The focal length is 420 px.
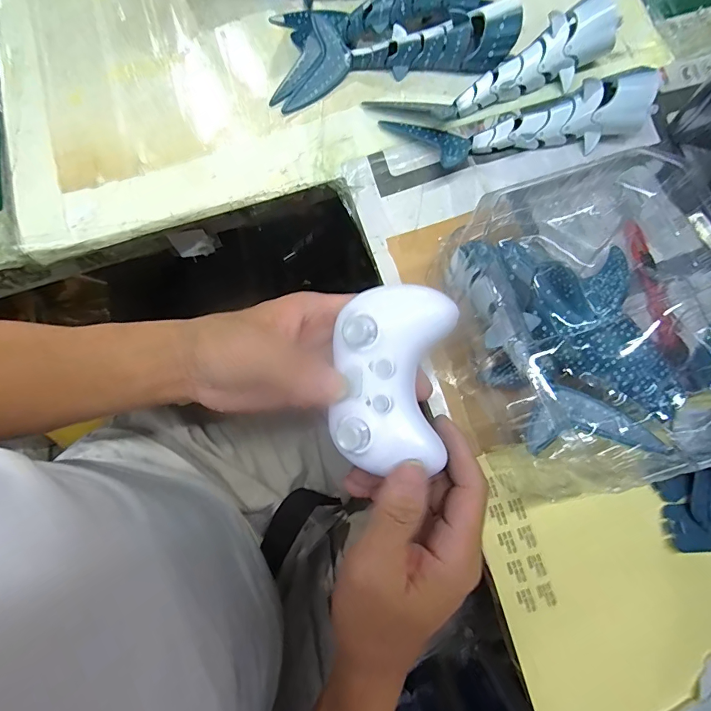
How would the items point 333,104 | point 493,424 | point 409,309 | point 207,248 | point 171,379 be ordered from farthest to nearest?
1. point 207,248
2. point 333,104
3. point 493,424
4. point 171,379
5. point 409,309

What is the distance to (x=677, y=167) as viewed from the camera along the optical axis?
373 millimetres

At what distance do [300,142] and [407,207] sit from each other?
113 millimetres

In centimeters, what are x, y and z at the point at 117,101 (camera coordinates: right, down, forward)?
(-22.6, -24.1, 39.9)

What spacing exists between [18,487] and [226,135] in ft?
1.059

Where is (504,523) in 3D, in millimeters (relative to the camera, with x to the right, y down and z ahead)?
(111, 124, 312)

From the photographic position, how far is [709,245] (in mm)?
356

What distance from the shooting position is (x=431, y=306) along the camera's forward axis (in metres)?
0.238

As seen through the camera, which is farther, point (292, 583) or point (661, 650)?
point (292, 583)

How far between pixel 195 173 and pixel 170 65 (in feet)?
0.419

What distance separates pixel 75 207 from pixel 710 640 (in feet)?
1.948

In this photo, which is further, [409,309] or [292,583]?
[292,583]

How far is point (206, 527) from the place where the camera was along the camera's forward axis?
32.8cm

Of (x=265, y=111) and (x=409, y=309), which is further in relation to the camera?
(x=265, y=111)

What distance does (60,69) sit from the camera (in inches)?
16.19

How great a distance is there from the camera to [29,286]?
0.405 m

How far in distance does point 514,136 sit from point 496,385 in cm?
21.2

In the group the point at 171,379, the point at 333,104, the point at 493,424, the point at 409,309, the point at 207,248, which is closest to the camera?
the point at 409,309

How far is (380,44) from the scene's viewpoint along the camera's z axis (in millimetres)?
378

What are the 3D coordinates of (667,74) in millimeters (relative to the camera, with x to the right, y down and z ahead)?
(287, -258, 387)

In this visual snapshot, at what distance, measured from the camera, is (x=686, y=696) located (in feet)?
0.936

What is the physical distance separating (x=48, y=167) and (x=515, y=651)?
0.550 meters

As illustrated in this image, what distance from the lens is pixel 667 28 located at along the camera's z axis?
39.8 centimetres
